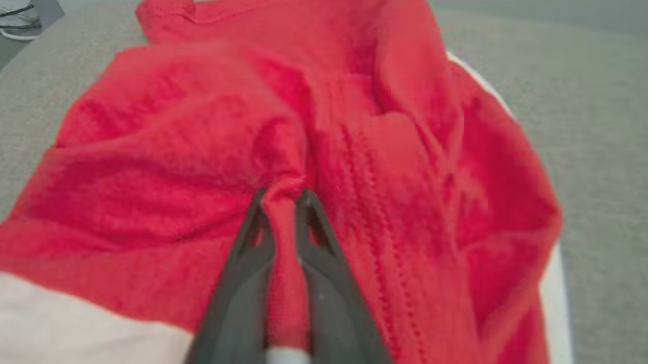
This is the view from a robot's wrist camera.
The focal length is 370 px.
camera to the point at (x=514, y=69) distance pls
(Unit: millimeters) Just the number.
194
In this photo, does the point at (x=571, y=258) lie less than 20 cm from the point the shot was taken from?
yes
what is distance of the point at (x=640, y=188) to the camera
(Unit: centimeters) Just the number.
15.5
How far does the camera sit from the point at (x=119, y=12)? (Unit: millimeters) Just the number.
214
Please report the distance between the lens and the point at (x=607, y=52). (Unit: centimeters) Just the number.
21.0
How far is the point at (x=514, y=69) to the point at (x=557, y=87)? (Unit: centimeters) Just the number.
2.2
